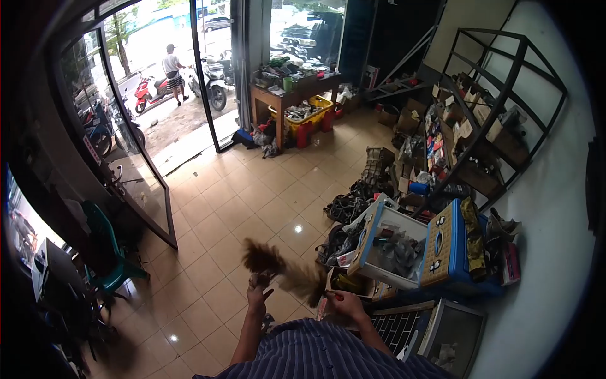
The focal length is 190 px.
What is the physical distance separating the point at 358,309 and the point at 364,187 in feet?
5.702

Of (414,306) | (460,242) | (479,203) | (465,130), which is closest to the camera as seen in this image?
(460,242)

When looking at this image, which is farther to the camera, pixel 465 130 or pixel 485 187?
pixel 465 130

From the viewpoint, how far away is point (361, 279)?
1.352m

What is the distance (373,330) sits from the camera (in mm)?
418

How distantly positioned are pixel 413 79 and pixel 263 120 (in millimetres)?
3179

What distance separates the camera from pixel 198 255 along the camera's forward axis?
1554 millimetres

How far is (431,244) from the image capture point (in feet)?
2.583

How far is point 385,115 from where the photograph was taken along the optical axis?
3319 mm

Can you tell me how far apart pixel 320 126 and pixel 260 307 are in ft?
8.510

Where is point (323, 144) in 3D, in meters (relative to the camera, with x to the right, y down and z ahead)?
(0.244, -0.623, 2.827)

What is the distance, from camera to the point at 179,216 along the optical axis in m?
1.821

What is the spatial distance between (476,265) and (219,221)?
6.741 ft

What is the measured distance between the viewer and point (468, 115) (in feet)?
2.812

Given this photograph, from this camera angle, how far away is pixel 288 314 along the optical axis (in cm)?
131.4

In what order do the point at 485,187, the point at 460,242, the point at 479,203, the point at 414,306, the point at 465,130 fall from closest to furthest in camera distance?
1. the point at 460,242
2. the point at 414,306
3. the point at 485,187
4. the point at 479,203
5. the point at 465,130

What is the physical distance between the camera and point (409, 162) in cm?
240.9

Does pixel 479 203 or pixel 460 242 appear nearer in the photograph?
pixel 460 242

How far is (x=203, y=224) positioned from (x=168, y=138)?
8.056ft

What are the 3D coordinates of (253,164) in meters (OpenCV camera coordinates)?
(-0.682, -0.277, 2.402)

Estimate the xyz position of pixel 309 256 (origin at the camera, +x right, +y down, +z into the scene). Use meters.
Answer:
(0.023, 0.613, 1.625)

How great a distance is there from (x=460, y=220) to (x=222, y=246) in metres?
1.821
